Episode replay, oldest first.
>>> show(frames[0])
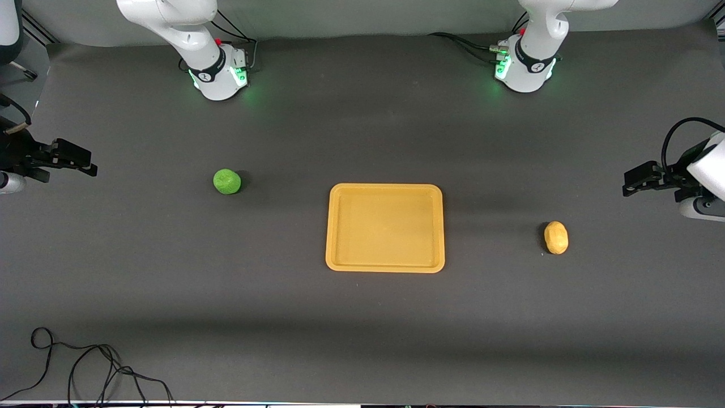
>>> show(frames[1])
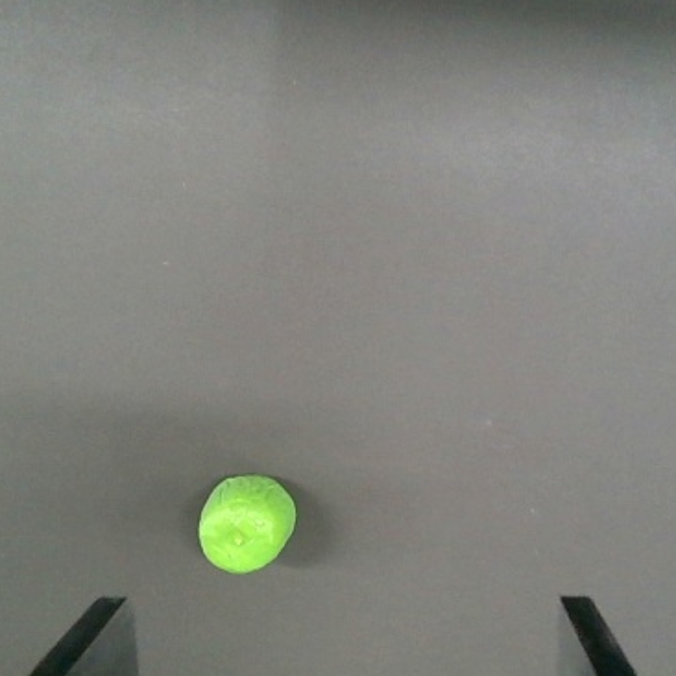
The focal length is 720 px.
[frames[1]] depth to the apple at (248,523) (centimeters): 54.0
